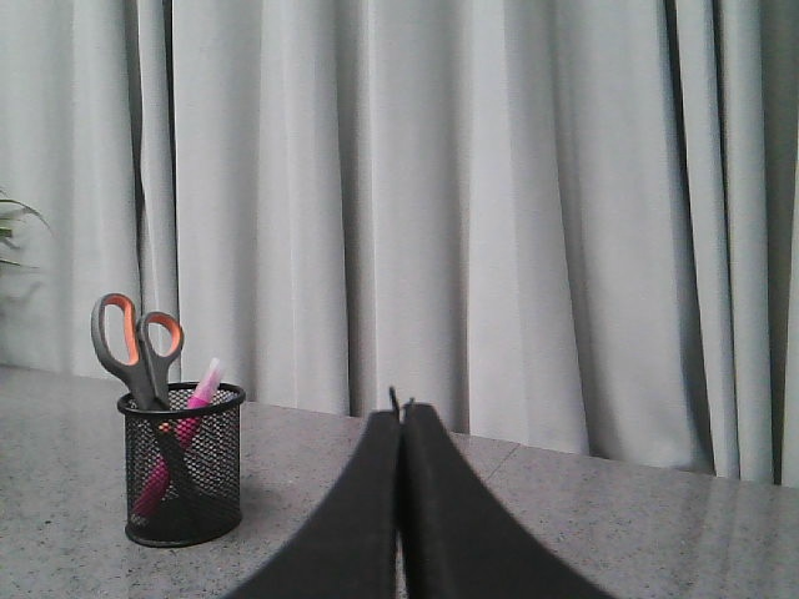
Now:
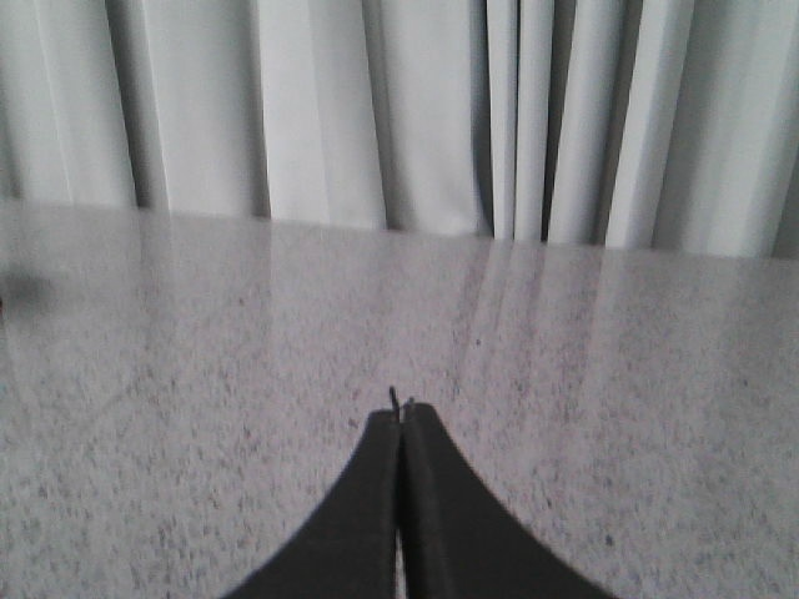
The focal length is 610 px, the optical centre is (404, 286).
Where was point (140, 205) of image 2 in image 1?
[353, 415]
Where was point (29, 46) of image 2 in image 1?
[283, 279]
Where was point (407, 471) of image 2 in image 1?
on the gripper
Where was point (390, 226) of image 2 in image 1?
[594, 452]
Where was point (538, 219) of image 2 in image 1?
[768, 456]
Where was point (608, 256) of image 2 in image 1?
out of view
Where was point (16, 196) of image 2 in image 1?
[254, 400]
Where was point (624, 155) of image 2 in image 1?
out of view
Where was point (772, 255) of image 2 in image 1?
out of view
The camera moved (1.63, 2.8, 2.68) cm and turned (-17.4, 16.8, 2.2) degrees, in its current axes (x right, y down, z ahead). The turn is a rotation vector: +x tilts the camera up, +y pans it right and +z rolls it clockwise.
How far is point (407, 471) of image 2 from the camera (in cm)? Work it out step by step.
Match in image 1: it moves with the camera, so can't triangulate
Depth by eye ≈ 9.0 cm
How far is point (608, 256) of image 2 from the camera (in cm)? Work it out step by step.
Match in image 1: out of view, so can't triangulate
Depth by eye ≈ 57.5 cm
